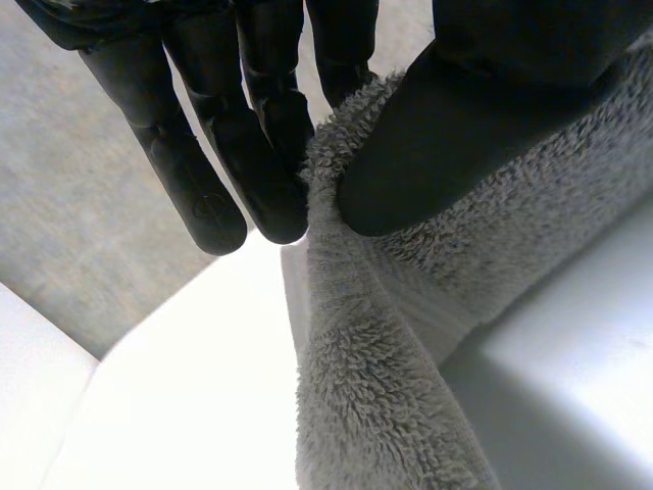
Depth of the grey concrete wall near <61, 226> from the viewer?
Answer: Around 584 mm.
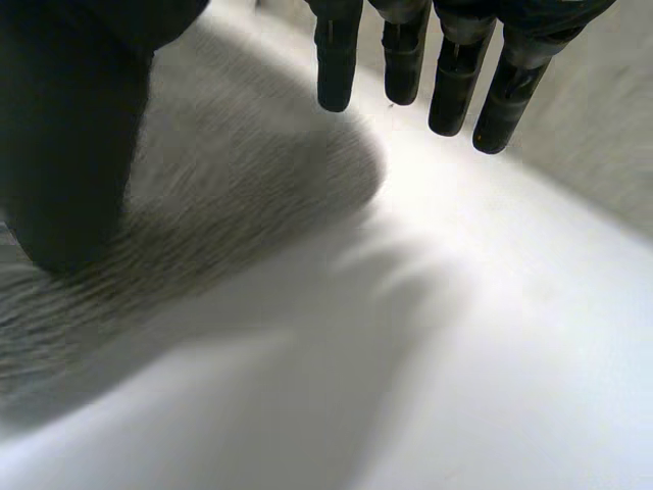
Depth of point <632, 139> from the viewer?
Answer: Around 489 mm.
